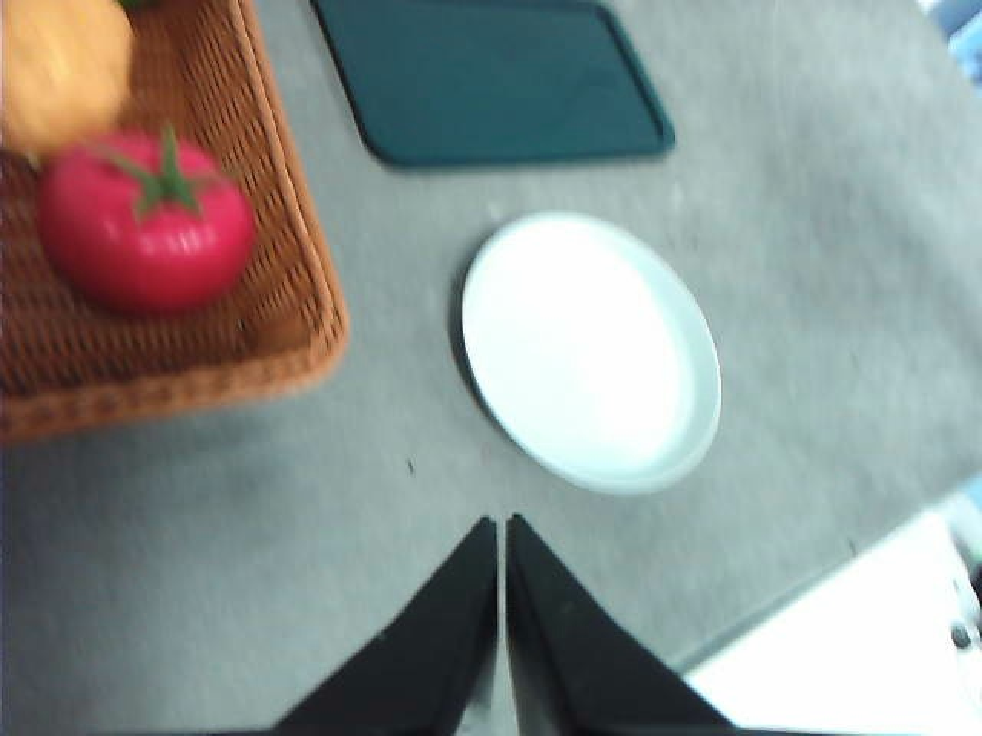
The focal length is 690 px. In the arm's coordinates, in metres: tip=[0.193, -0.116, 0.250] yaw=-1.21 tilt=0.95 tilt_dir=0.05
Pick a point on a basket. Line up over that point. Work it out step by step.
Basket: pixel (83, 367)
Going straight down, the gripper lands at: (301, 679)
Error right in the image ≈ -0.115 m
Error up in the image ≈ 0.121 m
Image right, in the arm's axes = (cos(yaw), sin(yaw)) = (cos(-1.21), sin(-1.21)) = (0.353, -0.936)
Image up, in the arm's axes = (-sin(yaw), cos(yaw)) = (0.936, 0.353)
Move = error right · image right + error up · image up = -0.115 · (0.353, -0.936) + 0.121 · (0.936, 0.353) = (0.073, 0.150) m
Goal = tip + move = (0.193, -0.116) + (0.073, 0.150) = (0.266, 0.034) m
Length of the move = √(0.073² + 0.150²) = 0.167 m
Lined up before the move (within 0.02 m)? 0.167 ≥ 0.02, so no
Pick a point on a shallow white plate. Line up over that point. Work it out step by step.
Shallow white plate: pixel (591, 351)
Going straight down, the gripper lands at: (301, 679)
Error right in the image ≈ 0.155 m
Error up in the image ≈ 0.197 m
Image right, in the arm's axes = (cos(yaw), sin(yaw)) = (cos(-1.21), sin(-1.21)) = (0.353, -0.936)
Image up, in the arm's axes = (-sin(yaw), cos(yaw)) = (0.936, 0.353)
Move = error right · image right + error up · image up = 0.155 · (0.353, -0.936) + 0.197 · (0.936, 0.353) = (0.239, -0.076) m
Goal = tip + move = (0.193, -0.116) + (0.239, -0.076) = (0.432, -0.192) m
Length of the move = √(0.239² + (-0.076)²) = 0.251 m
Lined up before the move (within 0.02 m)? 0.251 ≥ 0.02, so no
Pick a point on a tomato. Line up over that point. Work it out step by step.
Tomato: pixel (144, 226)
Going straight down, the gripper lands at: (301, 679)
Error right in the image ≈ -0.095 m
Error up in the image ≈ 0.150 m
Image right, in the arm's axes = (cos(yaw), sin(yaw)) = (cos(-1.21), sin(-1.21)) = (0.353, -0.936)
Image up, in the arm's axes = (-sin(yaw), cos(yaw)) = (0.936, 0.353)
Move = error right · image right + error up · image up = -0.095 · (0.353, -0.936) + 0.150 · (0.936, 0.353) = (0.107, 0.142) m
Goal = tip + move = (0.193, -0.116) + (0.107, 0.142) = (0.300, 0.026) m
Length of the move = √(0.107² + 0.142²) = 0.178 m
Lined up before the move (within 0.02 m)? 0.178 ≥ 0.02, so no
